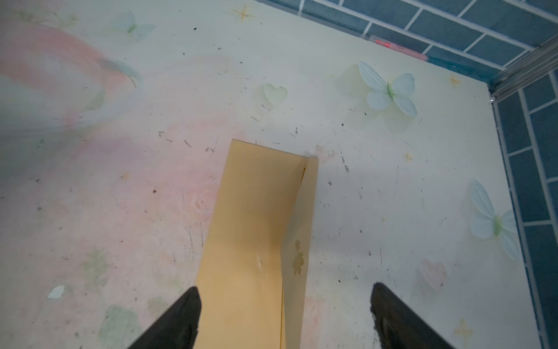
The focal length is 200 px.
deeper object, the envelope near column 253, row 205 vs point column 485, row 38:
Point column 485, row 38
farther one between point column 448, row 173 and point column 85, row 164:
Point column 448, row 173
closer: point column 235, row 257 or point column 424, row 123:
Point column 235, row 257
distance camera to point column 67, row 300:
17.0 cm
point column 67, row 300 → the envelope near column 253, row 205 length:
17.7 cm
direct distance point column 424, row 123–point column 85, row 164:
44.8 cm
depth of point column 364, row 216:
24.8 cm
